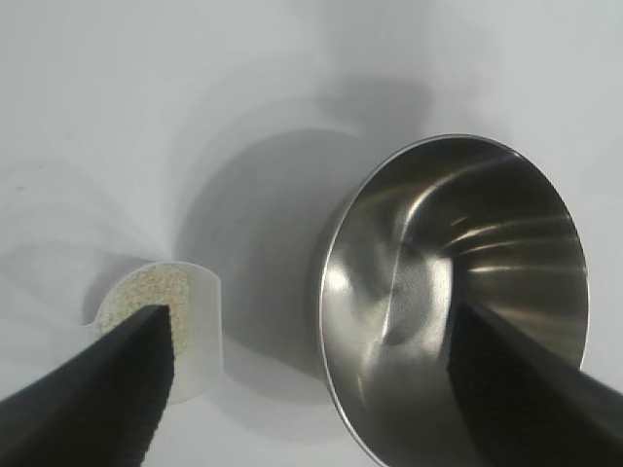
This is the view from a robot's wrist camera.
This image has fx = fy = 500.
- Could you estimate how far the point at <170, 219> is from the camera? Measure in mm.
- I'd estimate 345 mm.
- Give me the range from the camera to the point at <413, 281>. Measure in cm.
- Its depth is about 41.1 cm.
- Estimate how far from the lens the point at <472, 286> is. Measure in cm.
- Maybe 41.6 cm.
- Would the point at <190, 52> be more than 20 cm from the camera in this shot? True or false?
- true
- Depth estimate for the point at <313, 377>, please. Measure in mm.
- The depth is 387 mm.
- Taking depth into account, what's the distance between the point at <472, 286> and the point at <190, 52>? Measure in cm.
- The distance is about 28.7 cm.
